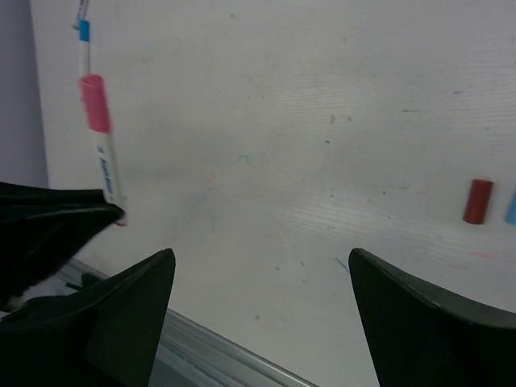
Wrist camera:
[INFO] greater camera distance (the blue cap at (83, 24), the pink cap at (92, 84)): The blue cap.
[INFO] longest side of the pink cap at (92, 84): 0.030m.
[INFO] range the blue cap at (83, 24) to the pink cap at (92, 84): 0.438m.
